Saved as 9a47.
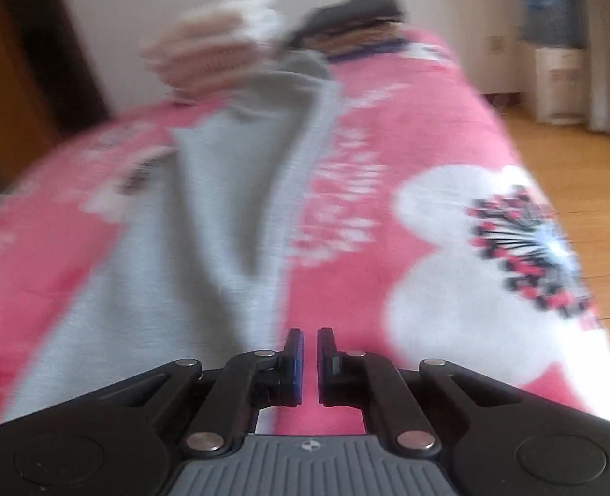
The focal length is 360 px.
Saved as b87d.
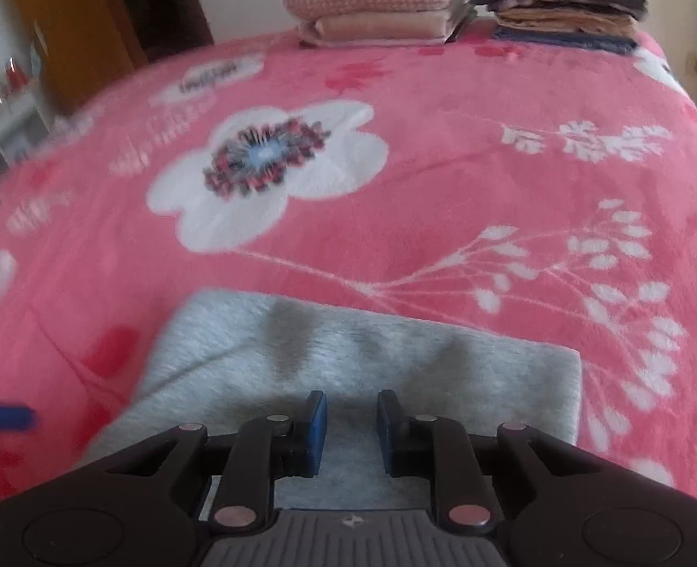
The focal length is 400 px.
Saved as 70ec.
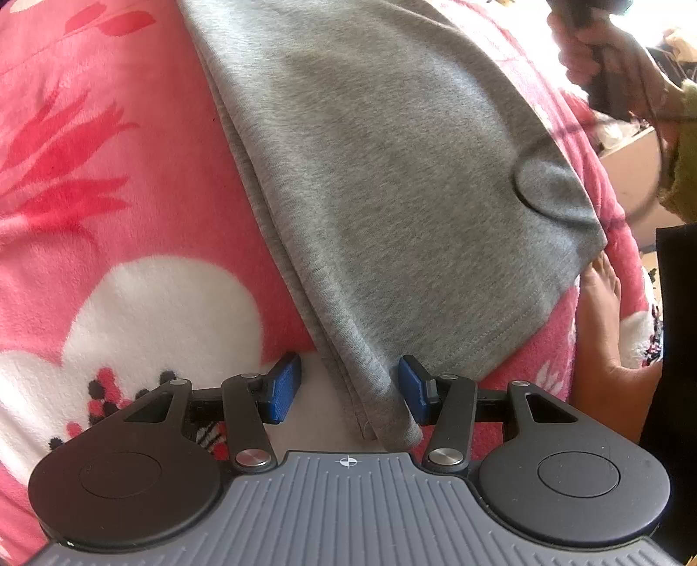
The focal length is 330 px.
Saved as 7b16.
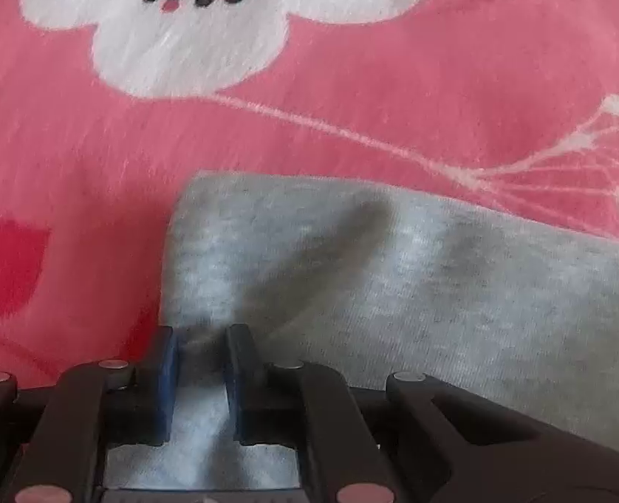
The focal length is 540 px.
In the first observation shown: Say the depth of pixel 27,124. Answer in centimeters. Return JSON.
{"answer_cm": 193.4}

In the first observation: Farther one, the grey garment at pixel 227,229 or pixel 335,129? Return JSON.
{"answer": "pixel 335,129"}

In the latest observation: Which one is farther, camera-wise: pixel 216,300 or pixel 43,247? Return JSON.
{"answer": "pixel 43,247"}

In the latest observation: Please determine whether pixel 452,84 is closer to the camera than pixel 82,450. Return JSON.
{"answer": false}

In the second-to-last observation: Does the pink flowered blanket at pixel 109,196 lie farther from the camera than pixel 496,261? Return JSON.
{"answer": false}

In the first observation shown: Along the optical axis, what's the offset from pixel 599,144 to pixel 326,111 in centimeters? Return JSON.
{"answer_cm": -65.8}

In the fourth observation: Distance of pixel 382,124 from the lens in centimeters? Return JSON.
{"answer_cm": 21.7}

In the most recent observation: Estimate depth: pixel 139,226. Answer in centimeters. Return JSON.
{"answer_cm": 20.0}

